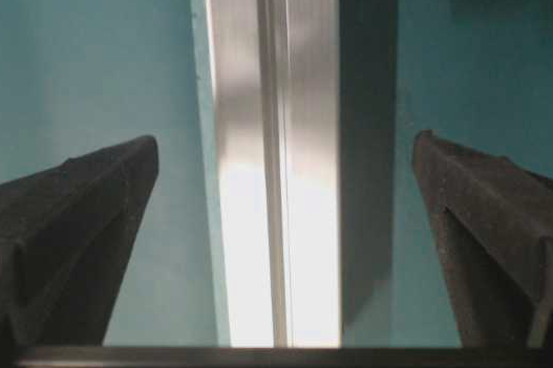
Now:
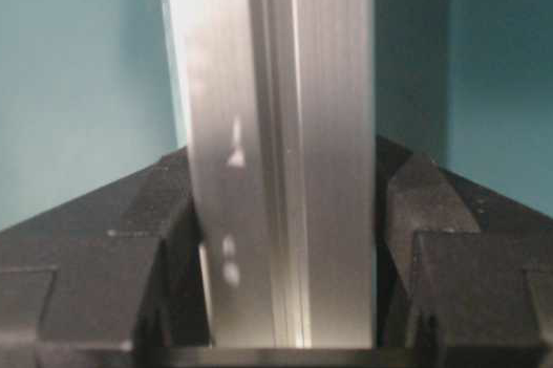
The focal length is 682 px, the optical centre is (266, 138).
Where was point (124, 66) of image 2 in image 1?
[159, 85]
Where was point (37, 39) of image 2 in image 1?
[85, 60]
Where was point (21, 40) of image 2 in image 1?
[71, 61]
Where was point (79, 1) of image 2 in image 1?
[123, 29]
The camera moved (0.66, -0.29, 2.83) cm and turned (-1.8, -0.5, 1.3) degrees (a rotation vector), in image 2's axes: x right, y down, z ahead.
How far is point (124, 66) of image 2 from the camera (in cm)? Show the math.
In image 1: (159, 85)
Lens distortion: small
Corrected for the turn = (159, 85) rotated by (1.8, 0.5, -1.3) degrees = (163, 66)
Shift in x = 163 - 124 = 39 px
Pixels from centre = 163 - 266 = -103 px
Depth = (focal length * move right - pixels from centre * move ahead) / shift = (682 * 0.66 - (-103) * 2.83) / 39 = (450.12 - (-291.49)) / 39 = 741.61 / 39 = 19.0 cm
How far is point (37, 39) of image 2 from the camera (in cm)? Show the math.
In image 1: (85, 60)
Lens distortion: small
Corrected for the turn = (85, 60) rotated by (1.8, 0.5, -1.3) degrees = (89, 42)
Shift in x = 89 - 37 = 52 px
Pixels from centre = 89 - 266 = -177 px
Depth = (focal length * move right - pixels from centre * move ahead) / shift = (682 * 0.66 - (-177) * 2.83) / 52 = (450.12 - (-500.91)) / 52 = 951.03 / 52 = 18.3 cm
